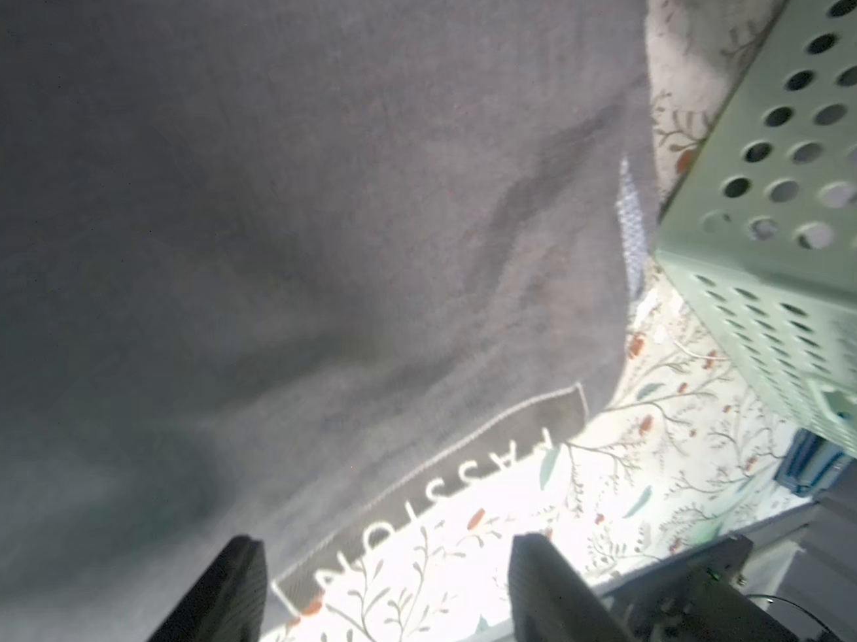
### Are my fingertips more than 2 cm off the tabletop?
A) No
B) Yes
B

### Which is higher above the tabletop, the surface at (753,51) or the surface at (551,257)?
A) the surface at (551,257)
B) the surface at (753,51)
A

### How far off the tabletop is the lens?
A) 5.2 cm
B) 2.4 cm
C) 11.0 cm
C

